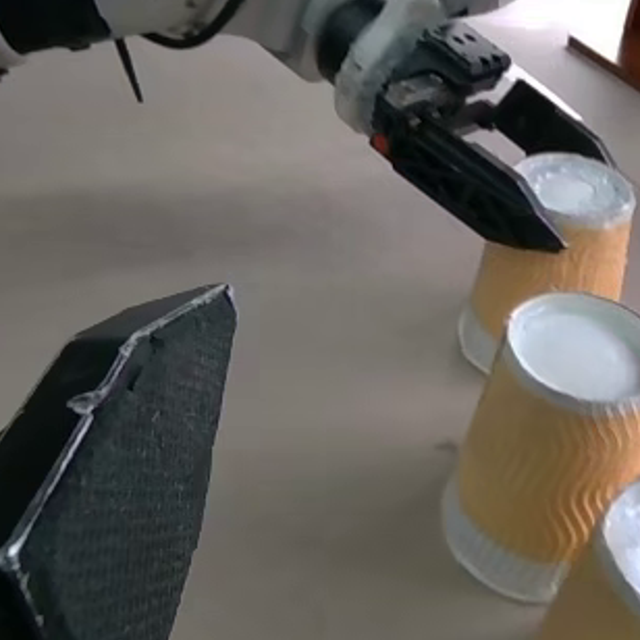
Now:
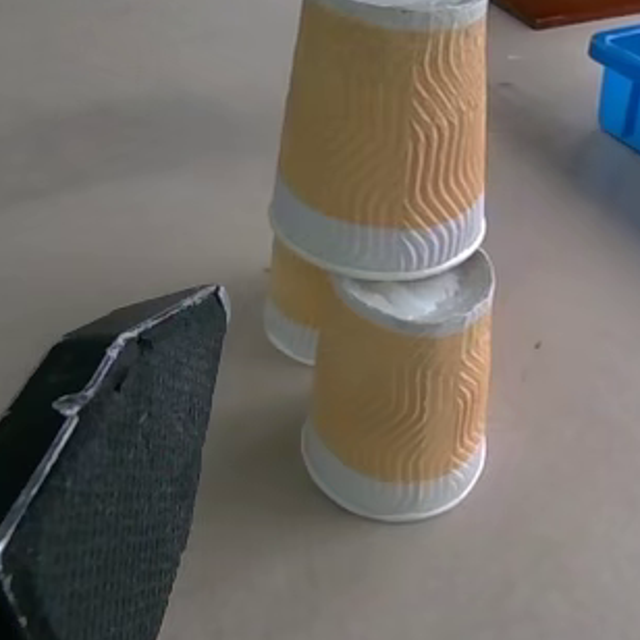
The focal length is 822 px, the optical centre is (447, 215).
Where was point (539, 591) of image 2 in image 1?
out of view
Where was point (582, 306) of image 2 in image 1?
out of view
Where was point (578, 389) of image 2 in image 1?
out of view
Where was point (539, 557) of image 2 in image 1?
out of view
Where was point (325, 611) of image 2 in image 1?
out of view
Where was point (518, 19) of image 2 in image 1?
out of view
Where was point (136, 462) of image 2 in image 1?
on the gripper
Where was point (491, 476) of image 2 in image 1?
out of view
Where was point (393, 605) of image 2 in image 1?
out of view
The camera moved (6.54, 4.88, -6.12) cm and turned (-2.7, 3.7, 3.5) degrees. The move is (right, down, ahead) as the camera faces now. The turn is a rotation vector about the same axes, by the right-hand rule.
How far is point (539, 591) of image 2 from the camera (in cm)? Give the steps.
Same point in image 1: out of view, so can't triangulate
Estimated depth ≈ 26.7 cm
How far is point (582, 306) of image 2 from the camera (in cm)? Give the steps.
Same point in image 1: out of view, so can't triangulate
Estimated depth ≈ 38.9 cm
